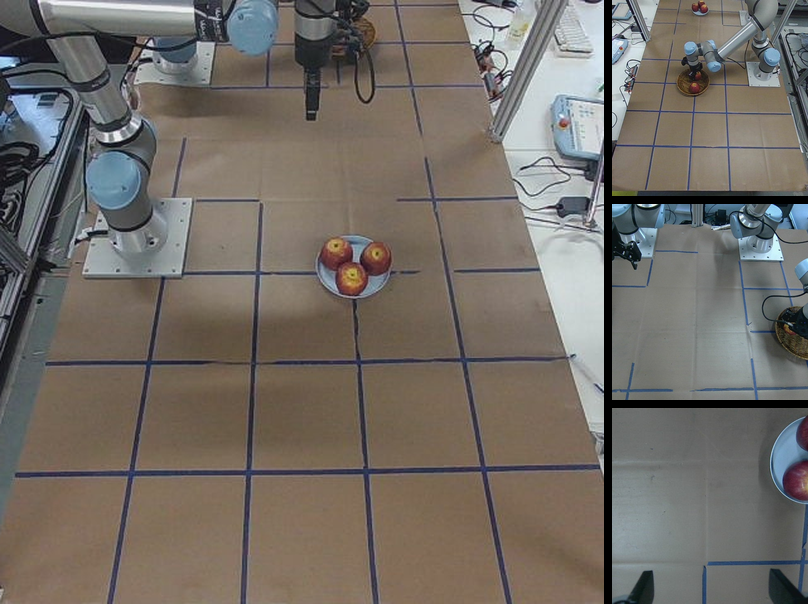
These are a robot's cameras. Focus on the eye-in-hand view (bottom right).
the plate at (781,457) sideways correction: Right: 7 inches.
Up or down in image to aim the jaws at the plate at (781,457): Up.
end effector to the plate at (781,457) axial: 11 inches.
